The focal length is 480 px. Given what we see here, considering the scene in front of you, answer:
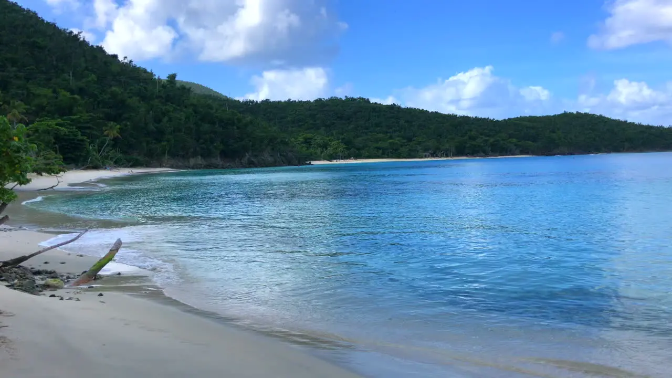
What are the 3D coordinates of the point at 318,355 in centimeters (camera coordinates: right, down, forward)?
(-20, 196, 562)

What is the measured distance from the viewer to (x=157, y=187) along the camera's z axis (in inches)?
1741

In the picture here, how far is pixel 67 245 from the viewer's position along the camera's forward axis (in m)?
13.3

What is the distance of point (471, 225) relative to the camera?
1922 centimetres

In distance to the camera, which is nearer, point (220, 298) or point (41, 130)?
point (220, 298)

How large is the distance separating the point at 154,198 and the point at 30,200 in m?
6.98

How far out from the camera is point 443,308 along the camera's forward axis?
7.96m

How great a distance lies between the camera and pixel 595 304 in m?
8.24

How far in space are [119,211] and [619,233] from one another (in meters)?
21.8

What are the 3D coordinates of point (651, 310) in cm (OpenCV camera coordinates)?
(515, 198, 780)

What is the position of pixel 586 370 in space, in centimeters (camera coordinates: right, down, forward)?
(280, 203, 534)

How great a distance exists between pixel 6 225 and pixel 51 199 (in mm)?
13913

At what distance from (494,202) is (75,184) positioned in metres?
38.3

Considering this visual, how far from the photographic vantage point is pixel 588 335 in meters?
6.58

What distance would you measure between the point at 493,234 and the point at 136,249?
11.5m

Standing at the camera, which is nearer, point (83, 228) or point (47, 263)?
point (47, 263)

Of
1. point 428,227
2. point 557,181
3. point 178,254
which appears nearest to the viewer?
point 178,254

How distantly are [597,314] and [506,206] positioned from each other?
19.8 meters

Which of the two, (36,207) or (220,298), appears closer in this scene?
(220,298)

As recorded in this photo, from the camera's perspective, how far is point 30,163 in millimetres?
8555

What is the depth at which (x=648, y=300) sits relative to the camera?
27.6ft

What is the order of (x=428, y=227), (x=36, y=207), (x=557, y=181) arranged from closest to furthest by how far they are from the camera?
(x=428, y=227)
(x=36, y=207)
(x=557, y=181)

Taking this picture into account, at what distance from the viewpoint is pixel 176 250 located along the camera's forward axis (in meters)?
13.2
